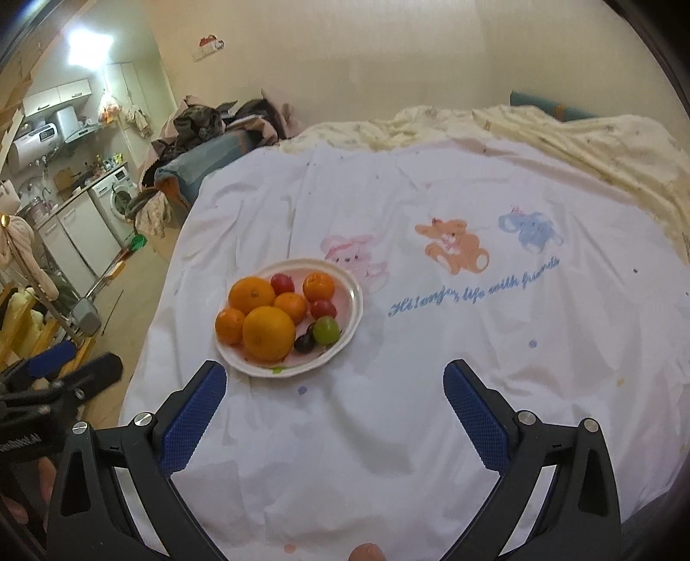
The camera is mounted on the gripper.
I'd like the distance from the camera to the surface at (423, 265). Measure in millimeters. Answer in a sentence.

Its depth is about 353 mm.

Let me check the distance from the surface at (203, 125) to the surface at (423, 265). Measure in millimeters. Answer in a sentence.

It comes to 863 mm.

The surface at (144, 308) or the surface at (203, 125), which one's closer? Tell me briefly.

The surface at (203, 125), by the look of it.

